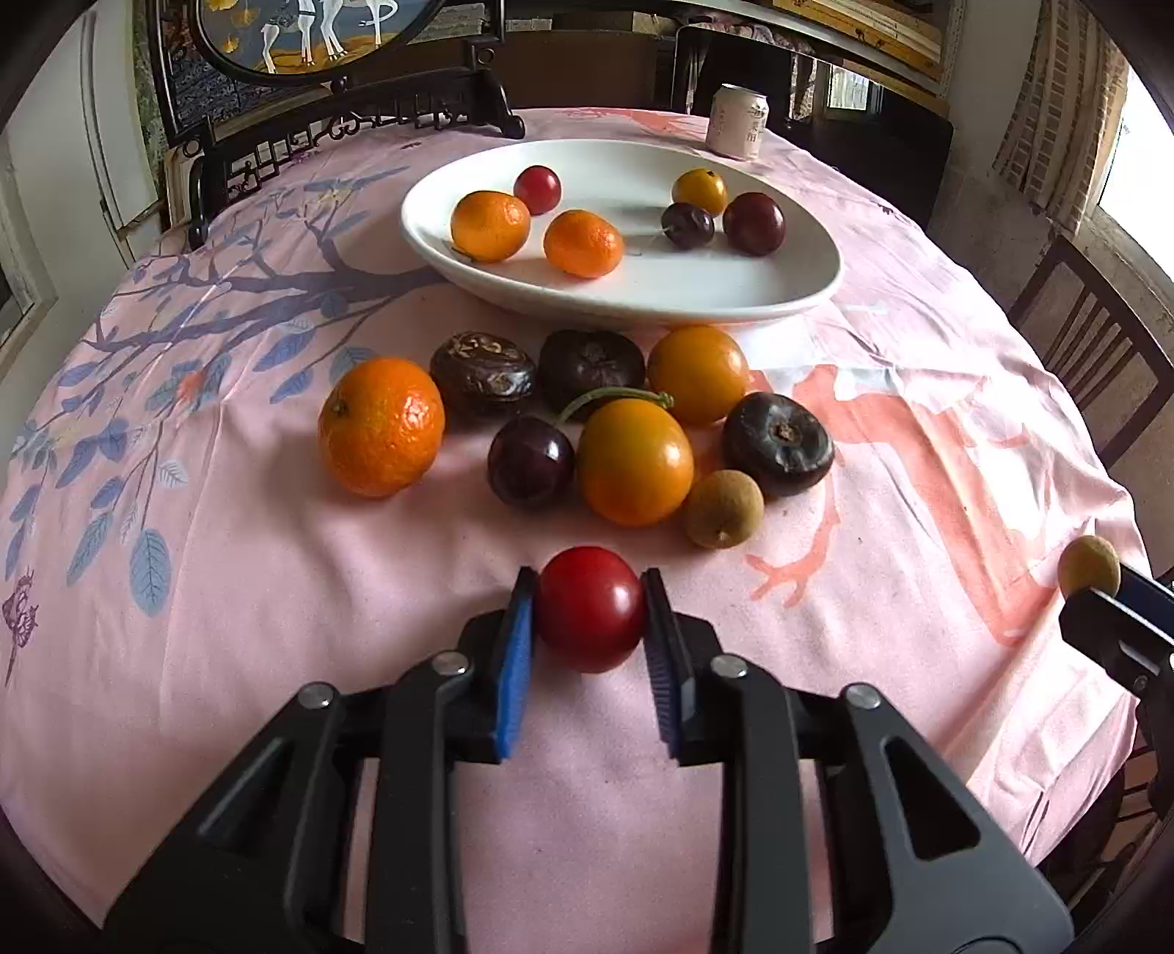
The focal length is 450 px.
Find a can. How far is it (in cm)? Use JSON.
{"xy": [739, 122], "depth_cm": 36.9}
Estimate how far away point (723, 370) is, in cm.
15.1
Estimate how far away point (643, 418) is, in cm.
13.0
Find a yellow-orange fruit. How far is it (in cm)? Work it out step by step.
Location: (635, 463)
Opposite edges: (635, 398), (635, 528)
Size in pixels = 528 - 398 = 130 px
Actual size: about 3.8 cm
Depth = focal length * actual size / size in pixels = 450 * 3.8 / 130 = 13.2 cm
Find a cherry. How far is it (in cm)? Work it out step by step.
Location: (530, 461)
Opposite edges: (523, 508), (538, 417)
Size in pixels = sqrt((538 - 523)^2 + (508 - 417)^2) = 92 px
Actual size: about 2.7 cm
Depth = focal length * actual size / size in pixels = 450 * 2.7 / 92 = 13.2 cm
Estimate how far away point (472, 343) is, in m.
0.150
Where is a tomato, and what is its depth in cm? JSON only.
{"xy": [591, 607], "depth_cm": 10.1}
